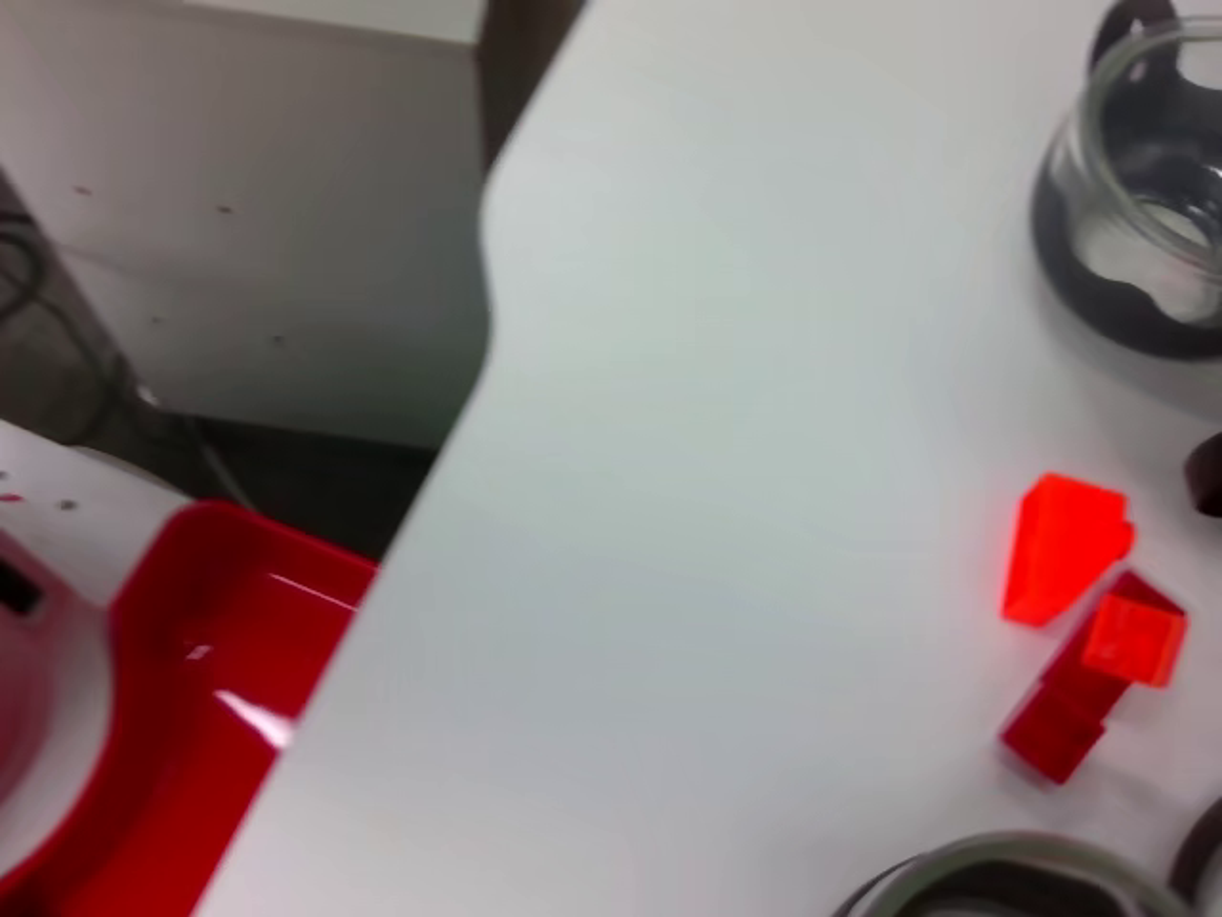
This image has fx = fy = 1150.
From the lens, the red block at pixel column 1075, row 533 is about 26.2 cm away.
The longest side of the red block at pixel column 1075, row 533 is approximately 3.1 cm.
